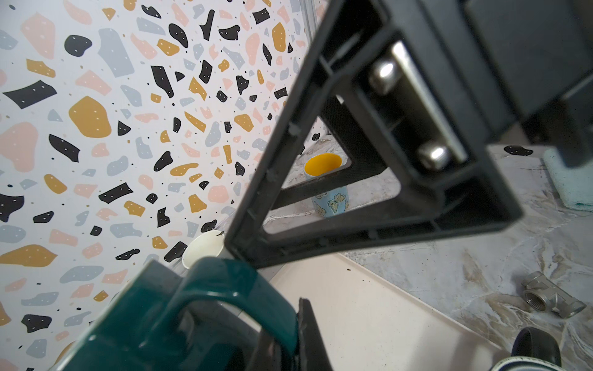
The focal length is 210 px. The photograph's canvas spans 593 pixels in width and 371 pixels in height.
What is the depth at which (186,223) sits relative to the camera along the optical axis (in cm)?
55.1

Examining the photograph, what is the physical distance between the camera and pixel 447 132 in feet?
0.160

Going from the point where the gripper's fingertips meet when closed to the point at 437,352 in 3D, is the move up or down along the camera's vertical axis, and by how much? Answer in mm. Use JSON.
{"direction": "down", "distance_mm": 136}

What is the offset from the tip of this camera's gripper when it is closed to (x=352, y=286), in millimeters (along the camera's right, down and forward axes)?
(99, 96, 253)

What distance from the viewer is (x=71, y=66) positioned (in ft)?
1.164

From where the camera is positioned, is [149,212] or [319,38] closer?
[319,38]

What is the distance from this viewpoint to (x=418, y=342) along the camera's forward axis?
0.272 m

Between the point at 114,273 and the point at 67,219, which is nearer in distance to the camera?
the point at 67,219

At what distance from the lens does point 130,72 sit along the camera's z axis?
0.409 m

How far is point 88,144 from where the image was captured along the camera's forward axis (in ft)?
1.278

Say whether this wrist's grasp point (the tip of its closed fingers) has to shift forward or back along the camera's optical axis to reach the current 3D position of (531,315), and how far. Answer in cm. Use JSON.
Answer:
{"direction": "forward", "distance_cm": 16.6}

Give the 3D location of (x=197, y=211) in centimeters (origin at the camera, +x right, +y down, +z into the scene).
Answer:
(-26.0, 4.7, 56.6)

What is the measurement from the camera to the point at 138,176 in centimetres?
45.6

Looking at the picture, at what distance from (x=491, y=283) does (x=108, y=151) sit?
69.0 centimetres

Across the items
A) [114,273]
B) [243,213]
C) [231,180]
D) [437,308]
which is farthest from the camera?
[231,180]

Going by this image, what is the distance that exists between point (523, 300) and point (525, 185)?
0.239 m

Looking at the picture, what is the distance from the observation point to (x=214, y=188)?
58.4 centimetres

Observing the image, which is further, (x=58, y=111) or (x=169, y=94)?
(x=169, y=94)

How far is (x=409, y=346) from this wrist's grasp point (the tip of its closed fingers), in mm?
269

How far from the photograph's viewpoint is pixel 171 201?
20.21 inches

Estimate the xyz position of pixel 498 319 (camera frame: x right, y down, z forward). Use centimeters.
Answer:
(26.6, 15.2, 26.7)

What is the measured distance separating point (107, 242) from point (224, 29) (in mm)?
529

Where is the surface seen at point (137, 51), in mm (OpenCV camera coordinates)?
(-307, -261, 409)

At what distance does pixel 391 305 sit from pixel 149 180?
531 mm

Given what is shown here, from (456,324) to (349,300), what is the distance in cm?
13.8

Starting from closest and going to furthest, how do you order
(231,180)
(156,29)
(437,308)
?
(437,308) < (156,29) < (231,180)

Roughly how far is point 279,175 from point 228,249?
0.033 metres
